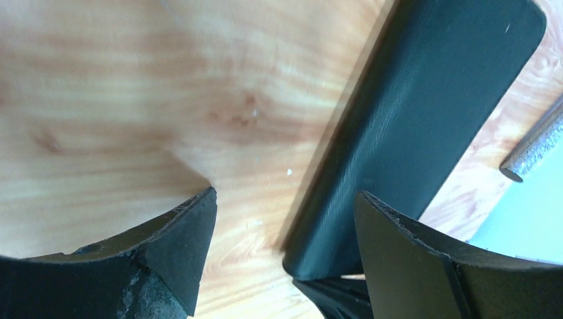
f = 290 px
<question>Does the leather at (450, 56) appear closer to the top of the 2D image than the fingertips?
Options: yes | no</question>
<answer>yes</answer>
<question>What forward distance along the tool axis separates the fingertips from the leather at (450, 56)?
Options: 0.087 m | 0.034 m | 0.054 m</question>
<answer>0.087 m</answer>
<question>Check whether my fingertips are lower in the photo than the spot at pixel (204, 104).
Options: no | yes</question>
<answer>yes</answer>
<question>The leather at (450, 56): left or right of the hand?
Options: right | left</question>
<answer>right</answer>
